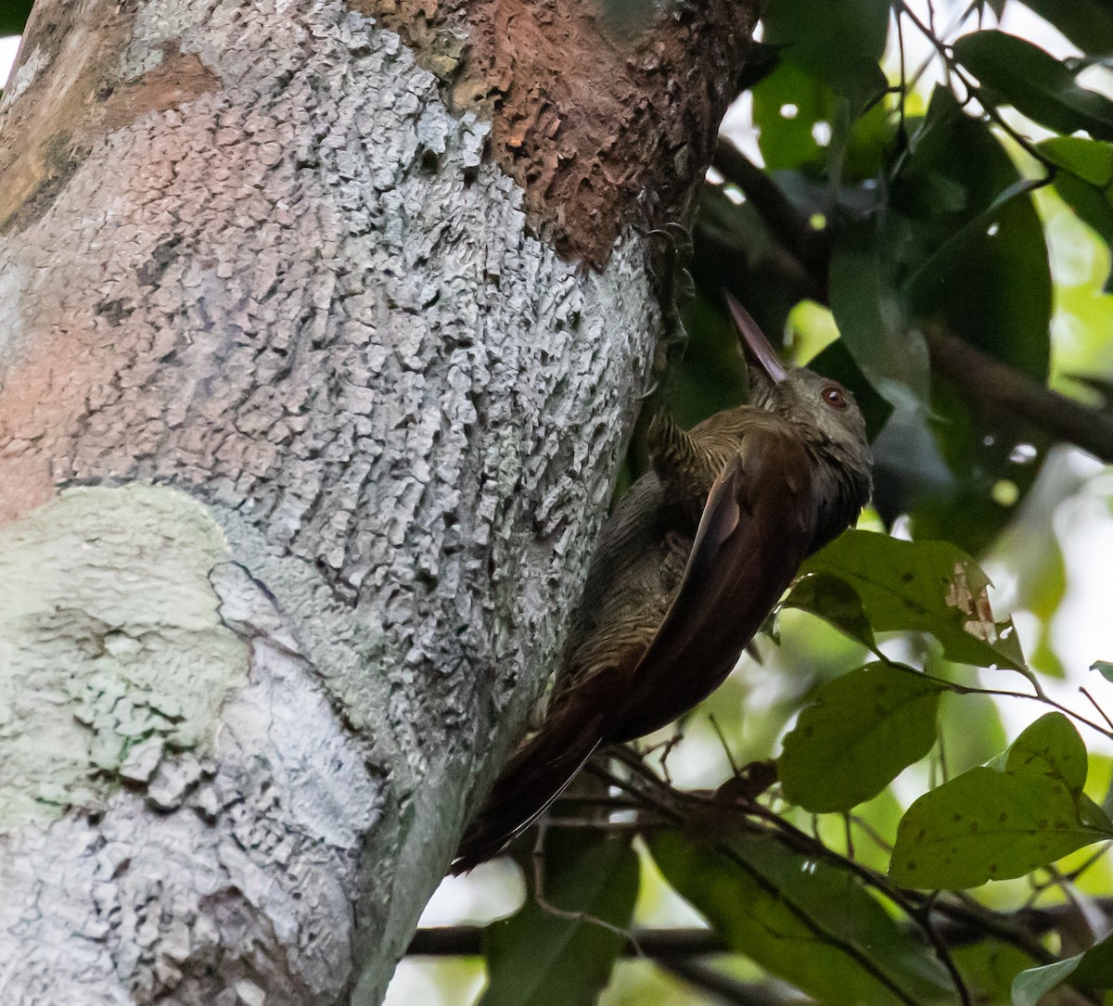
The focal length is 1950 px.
Looking through the camera, the green leaf near (984, 264) is about 0.92 m away.
Along the camera's viewing axis, the woodcreeper bird is 0.75 m out.
The photo places pixel (759, 674) at a depth of 1.21 m.
The leaf with holes near (919, 595) lies at roughly 0.76 m from the camera.
The direct distance between the leaf with holes near (919, 595) and the green leaf near (984, 264) works out to 0.23 m.
Relative to the camera, pixel (186, 223) sits at a depth of 0.56 m.
